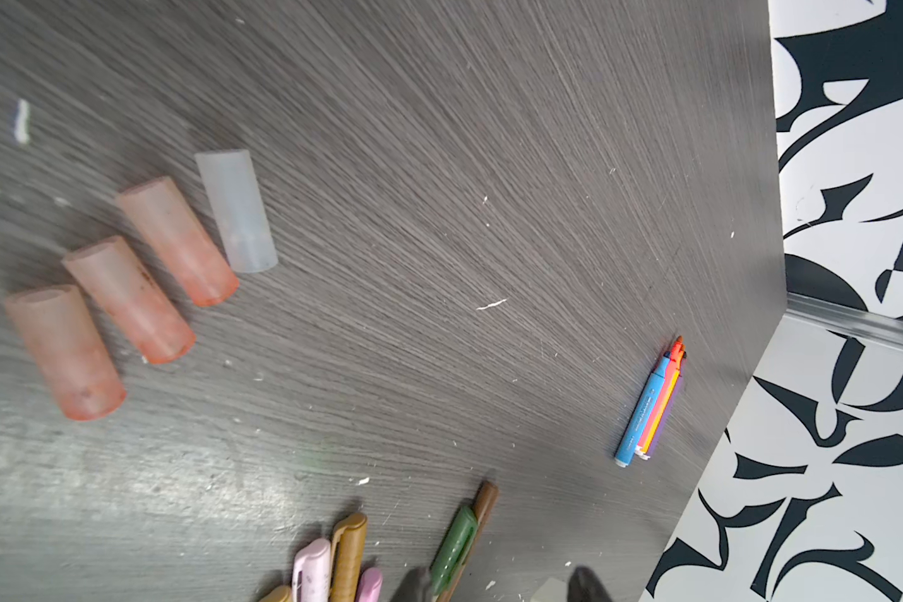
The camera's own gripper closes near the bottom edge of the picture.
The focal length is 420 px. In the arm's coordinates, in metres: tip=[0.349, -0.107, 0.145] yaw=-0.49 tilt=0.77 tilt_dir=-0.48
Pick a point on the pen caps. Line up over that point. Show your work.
Pen caps: at (173, 240)
Where the gripper would land: (279, 378)
Gap right in the image ≈ -0.023 m
Gap up in the image ≈ 0.059 m
Image right, in the arm's axes = (cos(yaw), sin(yaw)) = (cos(-0.49), sin(-0.49)) = (0.882, -0.471)
Image up, in the arm's axes = (-sin(yaw), cos(yaw)) = (0.471, 0.882)
Move = gap right · image right + gap up · image up = -0.023 · (0.882, -0.471) + 0.059 · (0.471, 0.882) = (0.008, 0.063) m
Goal = tip + move = (0.349, -0.107) + (0.008, 0.063) = (0.357, -0.044) m
Distance to move = √(0.008² + 0.063²) = 0.064 m
Lined up before the move (within 0.02 m)? 0.064 ≥ 0.02, so no
